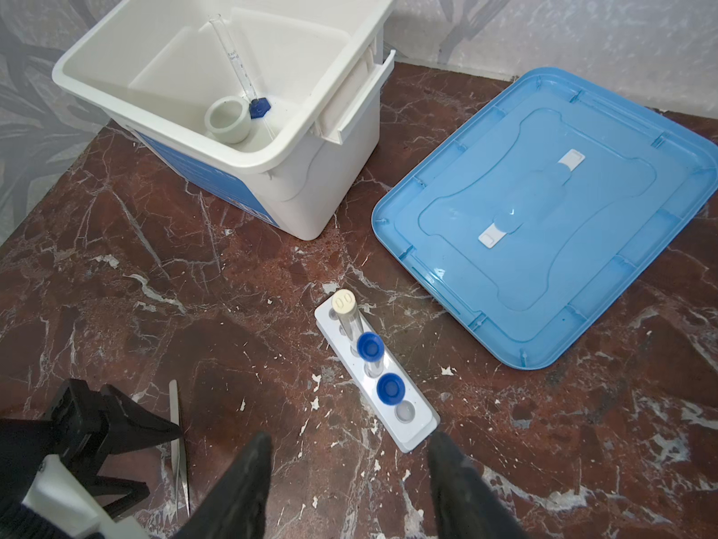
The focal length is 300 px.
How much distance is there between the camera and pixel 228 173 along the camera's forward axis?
305 mm

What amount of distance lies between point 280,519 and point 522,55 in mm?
626

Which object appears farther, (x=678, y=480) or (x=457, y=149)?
(x=457, y=149)

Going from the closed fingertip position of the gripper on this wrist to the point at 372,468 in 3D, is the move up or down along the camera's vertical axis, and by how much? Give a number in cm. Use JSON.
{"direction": "down", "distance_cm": 13.0}

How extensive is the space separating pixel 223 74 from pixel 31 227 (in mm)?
400

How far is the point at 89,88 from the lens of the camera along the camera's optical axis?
0.970 feet

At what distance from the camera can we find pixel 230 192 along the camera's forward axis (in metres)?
0.36

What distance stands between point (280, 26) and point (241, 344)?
0.38 metres

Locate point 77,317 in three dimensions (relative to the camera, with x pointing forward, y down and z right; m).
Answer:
(0.404, 0.063, -0.392)

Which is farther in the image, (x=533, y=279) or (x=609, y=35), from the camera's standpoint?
(x=609, y=35)

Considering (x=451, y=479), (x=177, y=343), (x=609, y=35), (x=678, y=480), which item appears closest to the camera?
(x=451, y=479)

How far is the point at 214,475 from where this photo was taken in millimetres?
310

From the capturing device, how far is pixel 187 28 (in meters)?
0.42

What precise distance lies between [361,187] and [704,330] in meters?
0.38

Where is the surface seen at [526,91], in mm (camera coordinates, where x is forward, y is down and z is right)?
(430, -228, 229)

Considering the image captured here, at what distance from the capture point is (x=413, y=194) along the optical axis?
396mm

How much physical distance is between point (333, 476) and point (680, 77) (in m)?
0.60

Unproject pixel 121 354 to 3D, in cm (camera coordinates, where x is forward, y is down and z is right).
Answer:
(37.4, 10.2, -30.4)

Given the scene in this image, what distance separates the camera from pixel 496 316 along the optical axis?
32.7 centimetres

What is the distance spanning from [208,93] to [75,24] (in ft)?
1.06

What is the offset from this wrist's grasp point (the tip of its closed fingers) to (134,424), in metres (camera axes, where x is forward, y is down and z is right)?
(0.143, 0.066, -0.176)

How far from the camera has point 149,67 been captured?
0.39 meters

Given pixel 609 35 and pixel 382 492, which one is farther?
pixel 609 35

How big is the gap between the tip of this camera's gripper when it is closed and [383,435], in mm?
237

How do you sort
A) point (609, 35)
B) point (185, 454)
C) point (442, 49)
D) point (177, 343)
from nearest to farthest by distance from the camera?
point (185, 454), point (177, 343), point (609, 35), point (442, 49)

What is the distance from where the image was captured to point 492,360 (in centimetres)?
31.7

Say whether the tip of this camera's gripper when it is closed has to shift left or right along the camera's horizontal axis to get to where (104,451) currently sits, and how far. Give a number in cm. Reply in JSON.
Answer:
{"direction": "left", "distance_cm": 18.5}
